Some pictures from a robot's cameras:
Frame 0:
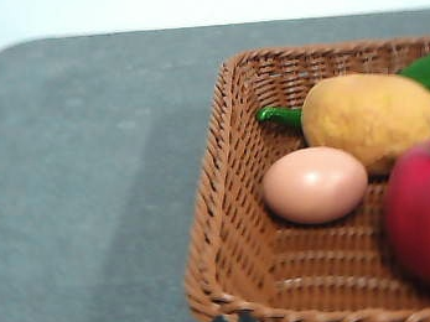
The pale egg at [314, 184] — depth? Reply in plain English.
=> The estimated depth of the pale egg at [314, 184] from the camera is 299 millimetres.
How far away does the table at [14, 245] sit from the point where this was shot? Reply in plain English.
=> The photo places the table at [14, 245] at a depth of 346 millimetres.
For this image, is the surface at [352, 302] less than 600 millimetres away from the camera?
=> Yes.
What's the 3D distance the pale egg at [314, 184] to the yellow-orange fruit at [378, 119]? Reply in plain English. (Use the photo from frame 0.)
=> A straight line from the pale egg at [314, 184] to the yellow-orange fruit at [378, 119] would be 62 millimetres long.
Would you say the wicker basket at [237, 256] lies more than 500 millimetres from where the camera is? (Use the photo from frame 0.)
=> No.
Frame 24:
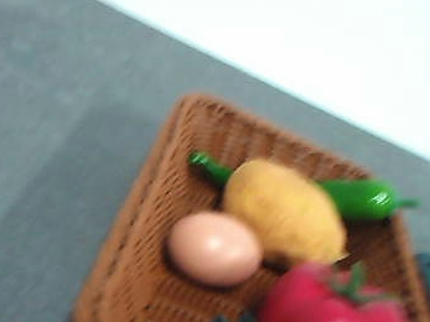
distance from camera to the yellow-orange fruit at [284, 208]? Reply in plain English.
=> The depth of the yellow-orange fruit at [284, 208] is 363 millimetres.
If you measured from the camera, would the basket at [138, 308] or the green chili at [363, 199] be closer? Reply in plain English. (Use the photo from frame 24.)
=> The nearer to the camera, of the basket at [138, 308] and the green chili at [363, 199], is the basket.
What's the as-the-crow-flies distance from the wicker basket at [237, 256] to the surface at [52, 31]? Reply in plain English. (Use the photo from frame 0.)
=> The segment joining the wicker basket at [237, 256] and the surface at [52, 31] has a length of 545 millimetres.
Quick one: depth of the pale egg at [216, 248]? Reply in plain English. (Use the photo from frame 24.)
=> The pale egg at [216, 248] lies at roughly 325 millimetres from the camera.
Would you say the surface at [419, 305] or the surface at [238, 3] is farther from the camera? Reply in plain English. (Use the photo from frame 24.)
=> Ranking the surface at [419, 305] and the surface at [238, 3] by depth, the farther comes out as the surface at [238, 3].
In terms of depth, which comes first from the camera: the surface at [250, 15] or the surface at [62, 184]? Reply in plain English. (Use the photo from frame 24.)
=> Between the surface at [250, 15] and the surface at [62, 184], the one that comes first in depth is the surface at [62, 184].
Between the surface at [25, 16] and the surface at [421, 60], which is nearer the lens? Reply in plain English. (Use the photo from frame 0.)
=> Measured from the camera, the closer of the surface at [421, 60] and the surface at [25, 16] is the surface at [421, 60].
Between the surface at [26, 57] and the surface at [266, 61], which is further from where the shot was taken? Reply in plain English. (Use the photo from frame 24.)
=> Between the surface at [266, 61] and the surface at [26, 57], the greater distance from the camera belongs to the surface at [266, 61].
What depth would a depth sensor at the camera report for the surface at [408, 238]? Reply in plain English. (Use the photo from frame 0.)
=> Seen from the camera, the surface at [408, 238] lies at a depth of 250 millimetres.
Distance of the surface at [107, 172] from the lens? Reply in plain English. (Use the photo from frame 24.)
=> The estimated depth of the surface at [107, 172] from the camera is 422 millimetres.
